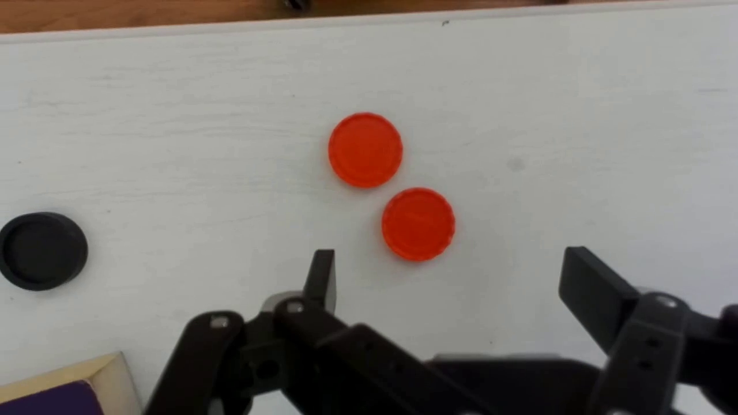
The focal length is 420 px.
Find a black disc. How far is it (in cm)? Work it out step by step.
Position in the image: (41, 251)
Edge pixels: (44, 212), (44, 290)
Size in pixels = 290 - 212 = 78 px
Physical size ~ 3.1 cm
Distance from the camera = focal length * physical size / size in pixels = 420 * 3.1 / 78 = 16.7 cm
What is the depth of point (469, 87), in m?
0.184
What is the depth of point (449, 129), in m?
0.185
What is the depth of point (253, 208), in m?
0.179
